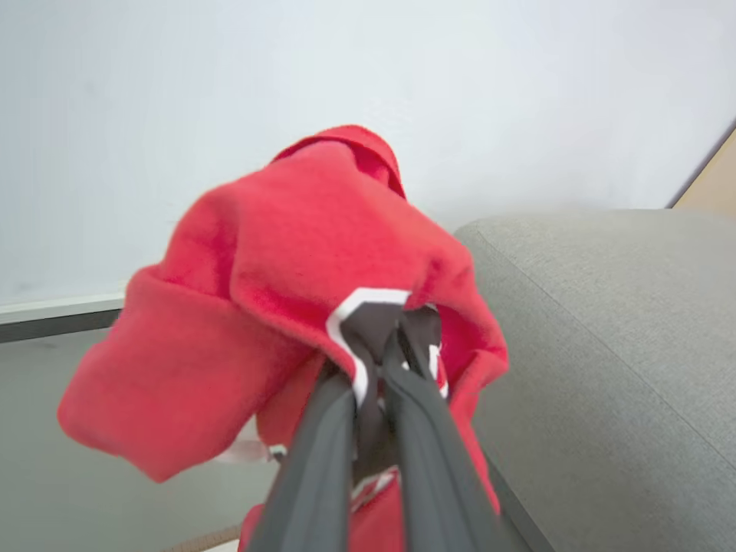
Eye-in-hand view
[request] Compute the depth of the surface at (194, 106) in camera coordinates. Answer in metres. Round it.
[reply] It's roughly 0.48 metres from the lens.
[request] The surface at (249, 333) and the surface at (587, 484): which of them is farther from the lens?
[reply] The surface at (587, 484) is deeper.
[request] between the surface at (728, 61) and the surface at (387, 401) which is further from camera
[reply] The surface at (728, 61) lies farther out.
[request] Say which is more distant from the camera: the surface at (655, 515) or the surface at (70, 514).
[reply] That would be the surface at (70, 514).
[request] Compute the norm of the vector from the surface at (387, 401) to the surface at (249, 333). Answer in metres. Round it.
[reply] ~0.04 metres
